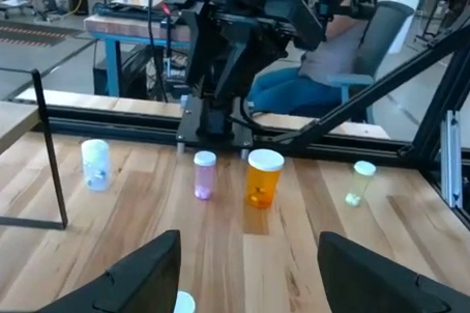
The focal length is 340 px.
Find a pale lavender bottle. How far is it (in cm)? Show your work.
Location: (204, 159)
Edges: (204, 151), (204, 199)
Apparent size = 199 - 151 = 48 px
True size ≈ 6.6 cm
Distance = focal length * true size / apparent size = 340 * 6.6 / 48 = 46.8 cm
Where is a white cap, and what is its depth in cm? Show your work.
Location: (266, 160)
Edges: (248, 160), (284, 160)
Apparent size = 284 - 248 = 36 px
True size ≈ 4.5 cm
Distance = focal length * true size / apparent size = 340 * 4.5 / 36 = 42.5 cm
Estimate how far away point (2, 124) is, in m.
0.265
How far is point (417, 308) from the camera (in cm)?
6.2
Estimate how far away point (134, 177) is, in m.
0.481
